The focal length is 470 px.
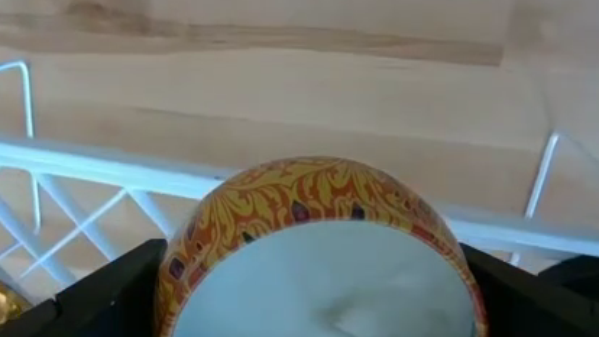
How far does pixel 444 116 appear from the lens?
0.287 meters

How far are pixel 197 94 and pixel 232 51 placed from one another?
3.6 centimetres

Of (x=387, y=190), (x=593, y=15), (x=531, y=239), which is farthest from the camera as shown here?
(x=593, y=15)

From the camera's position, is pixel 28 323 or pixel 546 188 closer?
pixel 28 323

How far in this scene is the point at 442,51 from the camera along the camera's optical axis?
0.273m

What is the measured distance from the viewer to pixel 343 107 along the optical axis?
0.955 feet

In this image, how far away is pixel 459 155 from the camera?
0.971 feet

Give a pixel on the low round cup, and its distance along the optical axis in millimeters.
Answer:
[321, 304], 85 millimeters

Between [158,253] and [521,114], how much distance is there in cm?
24.9

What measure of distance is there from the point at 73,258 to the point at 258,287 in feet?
1.085

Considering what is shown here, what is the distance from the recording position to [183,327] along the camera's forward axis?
0.080 metres

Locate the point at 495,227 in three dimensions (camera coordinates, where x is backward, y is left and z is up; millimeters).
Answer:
(-151, -61, -19)

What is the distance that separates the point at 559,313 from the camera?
0.073 metres

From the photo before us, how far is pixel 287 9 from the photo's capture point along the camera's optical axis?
27.3 centimetres

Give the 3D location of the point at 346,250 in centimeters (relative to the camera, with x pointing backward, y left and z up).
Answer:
(-8.0, -0.8, -1.4)

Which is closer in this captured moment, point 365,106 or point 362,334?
point 362,334

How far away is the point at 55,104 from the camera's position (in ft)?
1.016
